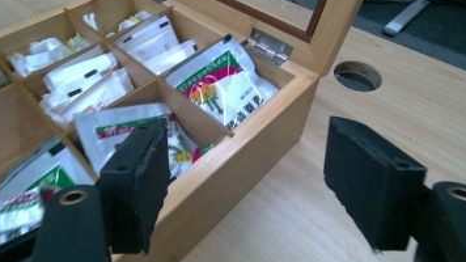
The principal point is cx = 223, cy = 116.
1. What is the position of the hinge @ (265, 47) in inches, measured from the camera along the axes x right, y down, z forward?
(1.3, -2.1, 8.6)
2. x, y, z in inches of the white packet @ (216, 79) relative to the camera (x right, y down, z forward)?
(-0.2, -1.1, 8.5)
